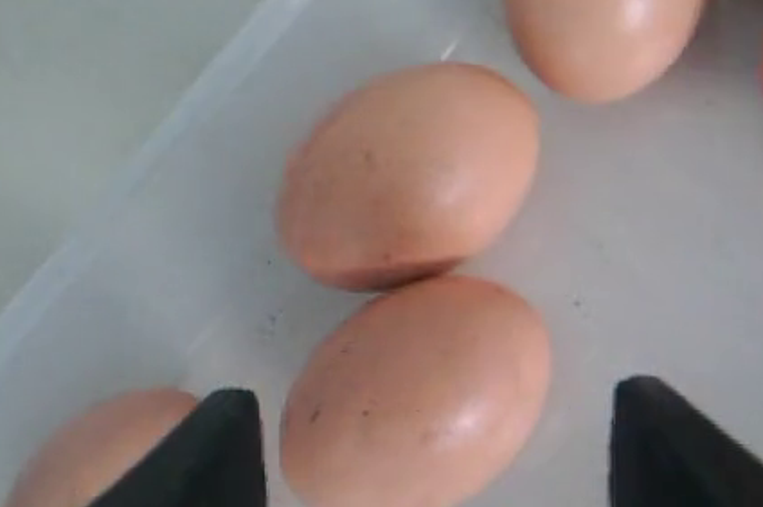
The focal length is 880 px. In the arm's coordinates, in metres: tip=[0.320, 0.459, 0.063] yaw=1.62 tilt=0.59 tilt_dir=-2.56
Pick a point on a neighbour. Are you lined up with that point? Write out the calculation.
Neighbour: at (411, 175)
Where the gripper would land: (484, 429)
Offset right in the picture ≈ -0.016 m
Offset up in the picture ≈ 0.045 m
Picture right, in the arm's axes = (cos(yaw), sin(yaw)) = (cos(1.62), sin(1.62)) = (-0.049, 0.999)
Picture up, in the arm's axes = (-sin(yaw), cos(yaw)) = (-0.999, -0.049)
Move = offset right × picture right + offset up × picture up = -0.016 × (-0.049, 0.999) + 0.045 × (-0.999, -0.049) = (-0.044, -0.018) m
Goal = tip + move = (0.320, 0.459) + (-0.044, -0.018) = (0.276, 0.441) m
Distance to move = √((-0.044)² + (-0.018)²) = 0.048 m
Lined up (within 0.02 m)? 0.048 ≥ 0.02, so no
